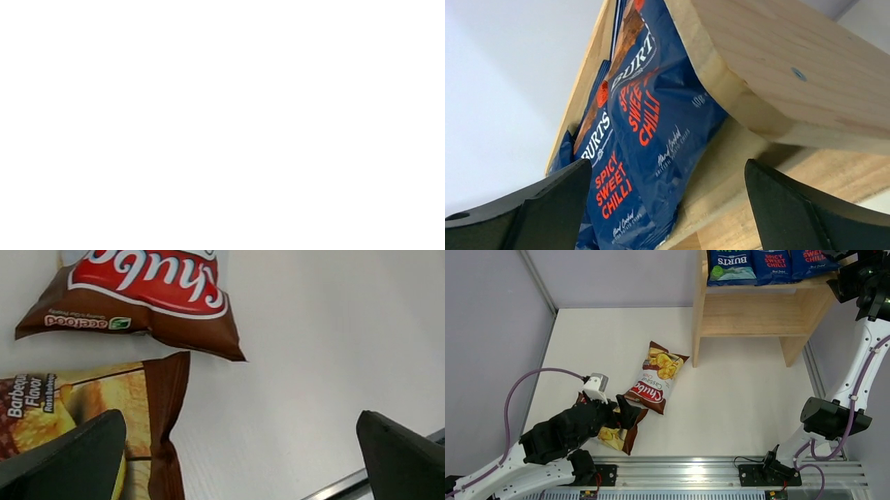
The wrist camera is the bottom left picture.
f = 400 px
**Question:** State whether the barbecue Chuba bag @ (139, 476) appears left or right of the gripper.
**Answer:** left

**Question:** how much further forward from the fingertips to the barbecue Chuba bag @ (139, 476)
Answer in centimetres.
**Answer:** 3 cm

